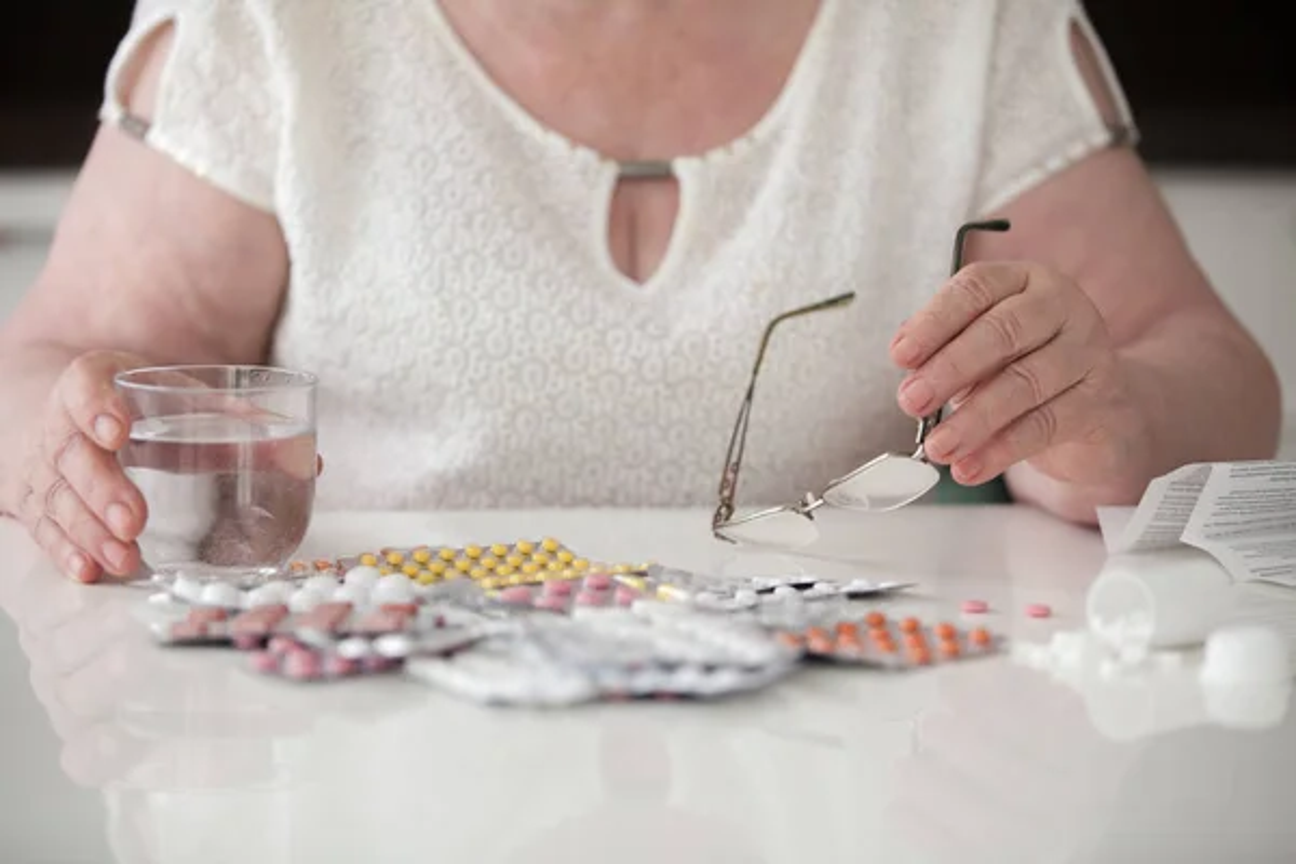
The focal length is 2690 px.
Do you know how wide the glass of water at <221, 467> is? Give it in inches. Looks like 3.0 inches.
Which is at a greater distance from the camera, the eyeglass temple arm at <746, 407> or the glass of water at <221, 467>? The more distant is the eyeglass temple arm.
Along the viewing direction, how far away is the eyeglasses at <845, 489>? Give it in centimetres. About 101.8 centimetres.
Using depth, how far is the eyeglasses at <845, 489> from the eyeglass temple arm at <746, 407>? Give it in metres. 0.086 metres or so.
